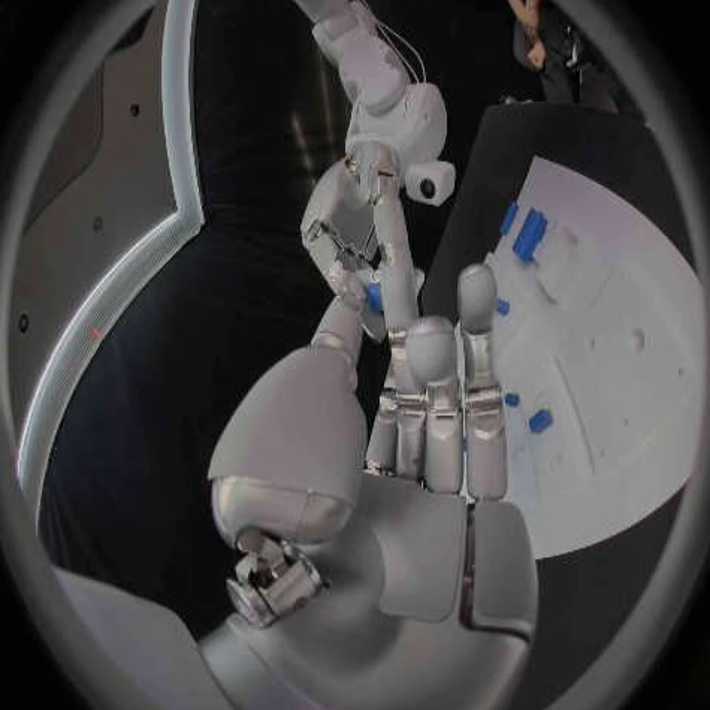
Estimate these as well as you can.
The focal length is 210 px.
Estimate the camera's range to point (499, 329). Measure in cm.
Roughly 26.5 centimetres.
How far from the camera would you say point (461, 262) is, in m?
It's 0.465 metres away.
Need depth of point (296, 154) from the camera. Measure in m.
0.879 metres, roughly.
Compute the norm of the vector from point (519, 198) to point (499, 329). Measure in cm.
Estimated: 18.6 centimetres.
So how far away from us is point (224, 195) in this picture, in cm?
Roughly 105.4 centimetres from the viewpoint.
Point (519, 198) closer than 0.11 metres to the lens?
No
